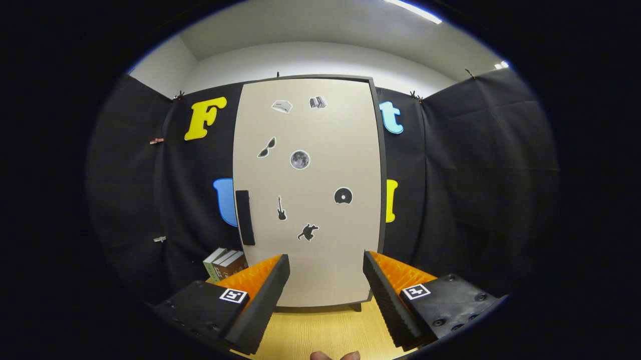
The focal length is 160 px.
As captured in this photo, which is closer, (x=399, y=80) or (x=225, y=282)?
(x=225, y=282)

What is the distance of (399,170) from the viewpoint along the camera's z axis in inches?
41.93

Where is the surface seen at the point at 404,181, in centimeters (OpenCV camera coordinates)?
(56.6, -4.0, 107.6)

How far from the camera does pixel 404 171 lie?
1.07 m

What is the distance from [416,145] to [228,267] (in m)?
1.37

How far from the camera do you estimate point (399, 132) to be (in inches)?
40.86

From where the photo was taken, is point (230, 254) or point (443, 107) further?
point (443, 107)

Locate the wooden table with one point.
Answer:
[325,330]

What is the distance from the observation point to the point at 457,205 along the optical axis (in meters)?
0.82

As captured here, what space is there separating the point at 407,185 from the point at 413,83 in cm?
112.3

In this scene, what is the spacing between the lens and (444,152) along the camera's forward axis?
0.93 meters

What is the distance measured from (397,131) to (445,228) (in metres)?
0.87

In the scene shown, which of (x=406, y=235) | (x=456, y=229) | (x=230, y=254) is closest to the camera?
(x=230, y=254)

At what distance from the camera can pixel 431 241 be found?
99.8 cm

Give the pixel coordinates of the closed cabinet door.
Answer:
(320, 200)

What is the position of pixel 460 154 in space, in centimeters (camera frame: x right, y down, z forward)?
(88.9, -24.4, 78.4)

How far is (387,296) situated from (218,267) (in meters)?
0.51

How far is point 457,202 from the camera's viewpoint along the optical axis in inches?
32.44

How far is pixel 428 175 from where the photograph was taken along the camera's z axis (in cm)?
108.3
